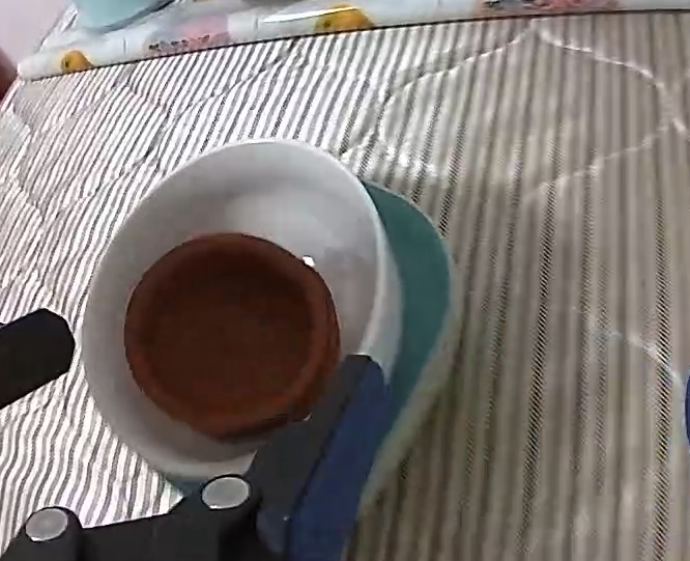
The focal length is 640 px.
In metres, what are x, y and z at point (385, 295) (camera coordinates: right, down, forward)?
(0.012, 0.004, 0.190)

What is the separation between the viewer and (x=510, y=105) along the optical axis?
1.003ft

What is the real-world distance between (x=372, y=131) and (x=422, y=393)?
0.17 metres

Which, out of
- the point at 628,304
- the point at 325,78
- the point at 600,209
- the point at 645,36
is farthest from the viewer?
the point at 325,78

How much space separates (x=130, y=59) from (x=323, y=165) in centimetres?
31.2

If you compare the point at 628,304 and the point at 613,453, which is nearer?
the point at 613,453

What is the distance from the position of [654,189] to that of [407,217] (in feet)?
0.37

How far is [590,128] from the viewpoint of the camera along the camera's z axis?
0.28m

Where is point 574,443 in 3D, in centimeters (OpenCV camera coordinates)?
(8.0, 6.1, 21.7)

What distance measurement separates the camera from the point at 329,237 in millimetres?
221

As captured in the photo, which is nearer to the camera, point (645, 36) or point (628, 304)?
point (628, 304)

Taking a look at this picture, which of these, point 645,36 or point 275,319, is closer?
point 275,319

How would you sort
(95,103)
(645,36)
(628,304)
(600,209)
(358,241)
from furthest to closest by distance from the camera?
(95,103)
(645,36)
(600,209)
(628,304)
(358,241)

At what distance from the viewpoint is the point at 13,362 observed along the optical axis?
0.15 m

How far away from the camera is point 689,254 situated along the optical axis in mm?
232

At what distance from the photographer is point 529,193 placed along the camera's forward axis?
276mm

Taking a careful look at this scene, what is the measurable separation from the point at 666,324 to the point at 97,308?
21.8 cm

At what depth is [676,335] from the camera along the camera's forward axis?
0.719 feet

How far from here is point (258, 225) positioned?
24.1 cm

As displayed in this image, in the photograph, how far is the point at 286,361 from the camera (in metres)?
0.21

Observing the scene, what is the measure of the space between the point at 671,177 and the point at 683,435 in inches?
4.63

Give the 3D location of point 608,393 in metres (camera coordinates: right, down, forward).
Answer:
(0.095, 0.044, 0.220)
